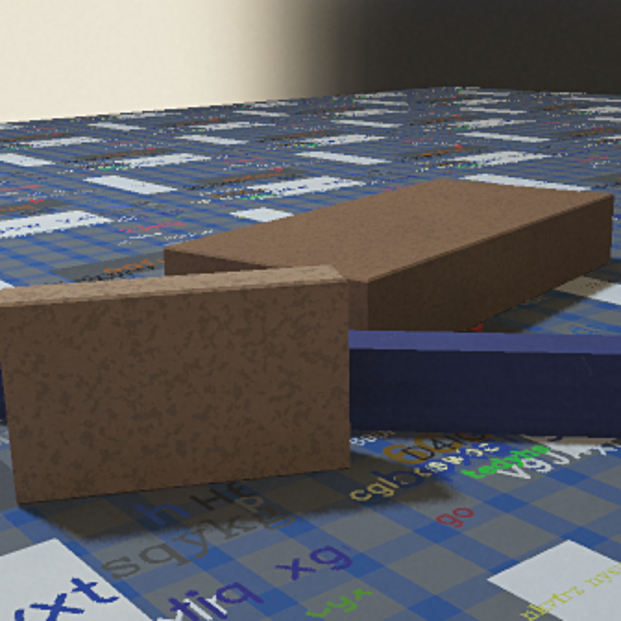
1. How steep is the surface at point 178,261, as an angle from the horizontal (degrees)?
89 degrees
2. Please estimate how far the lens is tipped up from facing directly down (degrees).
74 degrees
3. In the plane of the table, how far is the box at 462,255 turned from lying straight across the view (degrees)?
52 degrees
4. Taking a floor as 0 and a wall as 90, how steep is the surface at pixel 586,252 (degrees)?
90 degrees
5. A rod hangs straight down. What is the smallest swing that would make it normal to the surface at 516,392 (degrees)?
90 degrees
